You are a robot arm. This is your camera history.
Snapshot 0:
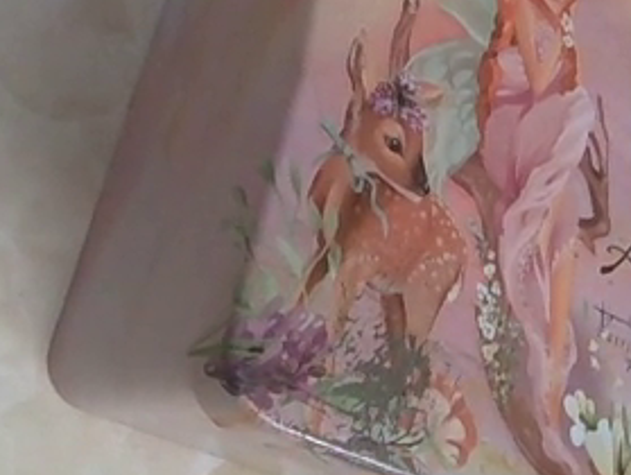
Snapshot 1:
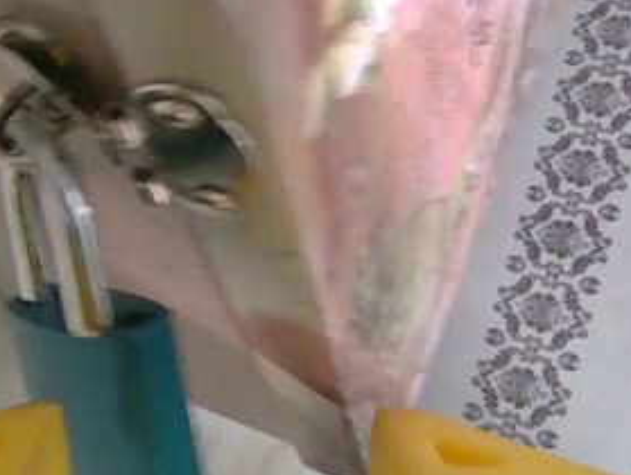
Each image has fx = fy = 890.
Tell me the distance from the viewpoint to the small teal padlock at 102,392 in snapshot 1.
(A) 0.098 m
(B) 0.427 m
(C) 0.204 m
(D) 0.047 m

(A) 0.098 m

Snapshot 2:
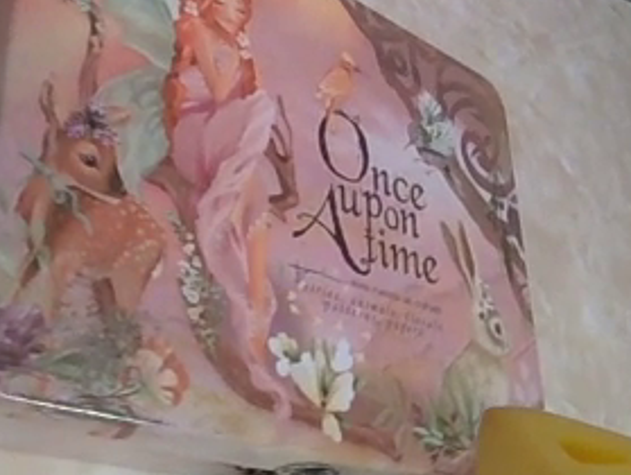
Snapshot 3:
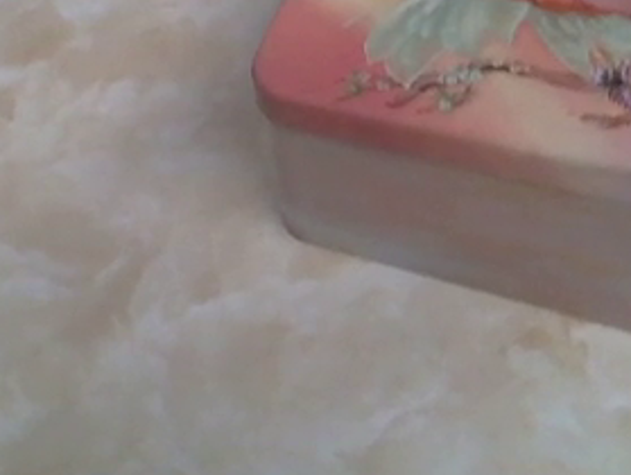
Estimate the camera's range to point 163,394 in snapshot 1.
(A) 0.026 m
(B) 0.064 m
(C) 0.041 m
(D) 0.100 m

(D) 0.100 m

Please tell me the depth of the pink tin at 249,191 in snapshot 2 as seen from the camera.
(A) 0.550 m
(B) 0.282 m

(B) 0.282 m

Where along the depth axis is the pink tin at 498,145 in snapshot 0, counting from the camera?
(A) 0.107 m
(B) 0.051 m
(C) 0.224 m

(C) 0.224 m

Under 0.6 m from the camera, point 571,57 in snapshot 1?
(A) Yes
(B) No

(B) No

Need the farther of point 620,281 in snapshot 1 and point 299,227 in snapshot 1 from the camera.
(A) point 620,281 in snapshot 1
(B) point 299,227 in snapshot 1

(A) point 620,281 in snapshot 1

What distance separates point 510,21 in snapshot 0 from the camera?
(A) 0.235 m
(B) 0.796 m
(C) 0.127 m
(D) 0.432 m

(A) 0.235 m

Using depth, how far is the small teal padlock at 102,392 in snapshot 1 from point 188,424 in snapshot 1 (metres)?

0.012 m

